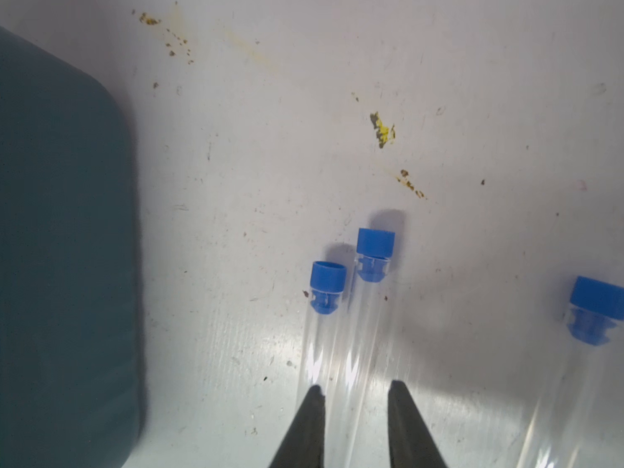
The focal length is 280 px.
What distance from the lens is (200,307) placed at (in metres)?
0.16

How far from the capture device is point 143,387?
17.0 centimetres

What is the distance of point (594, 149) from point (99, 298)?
0.22 metres

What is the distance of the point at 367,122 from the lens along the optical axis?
4.83 inches

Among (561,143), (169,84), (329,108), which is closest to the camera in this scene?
(561,143)

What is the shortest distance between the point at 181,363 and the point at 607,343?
0.20 metres

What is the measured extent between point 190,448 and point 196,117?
0.555 ft

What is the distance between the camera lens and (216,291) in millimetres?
152

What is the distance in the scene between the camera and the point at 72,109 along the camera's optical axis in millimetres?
134

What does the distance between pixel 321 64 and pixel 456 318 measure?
12.0 centimetres

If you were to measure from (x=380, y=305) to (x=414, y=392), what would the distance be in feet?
0.12

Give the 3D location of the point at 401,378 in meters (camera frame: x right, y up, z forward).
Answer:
(0.040, -0.059, 0.118)

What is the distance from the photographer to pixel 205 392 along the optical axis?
0.16 m

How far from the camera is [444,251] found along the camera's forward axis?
0.365 ft

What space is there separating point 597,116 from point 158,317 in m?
0.22

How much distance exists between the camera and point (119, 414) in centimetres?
15.3

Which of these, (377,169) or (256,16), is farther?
(256,16)

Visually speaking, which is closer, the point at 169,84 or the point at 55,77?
the point at 55,77

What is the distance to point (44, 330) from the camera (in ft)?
0.40

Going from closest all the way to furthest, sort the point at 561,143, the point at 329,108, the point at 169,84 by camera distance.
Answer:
1. the point at 561,143
2. the point at 329,108
3. the point at 169,84

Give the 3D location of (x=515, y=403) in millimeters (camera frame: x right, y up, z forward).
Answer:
(80, -62, 102)

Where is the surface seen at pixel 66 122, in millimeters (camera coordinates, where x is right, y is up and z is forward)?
(-104, 44, 132)

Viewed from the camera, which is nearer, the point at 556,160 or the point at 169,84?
the point at 556,160
